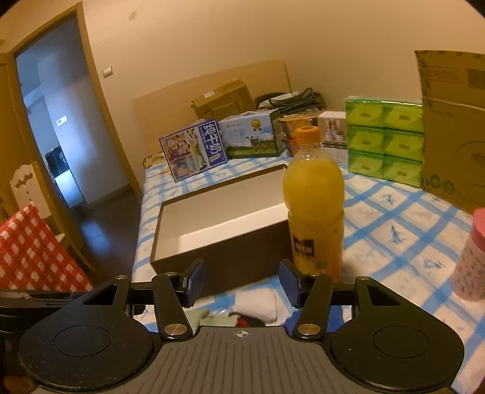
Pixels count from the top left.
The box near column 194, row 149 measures 275 millimetres across.
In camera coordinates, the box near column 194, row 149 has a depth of 1021 millimetres.
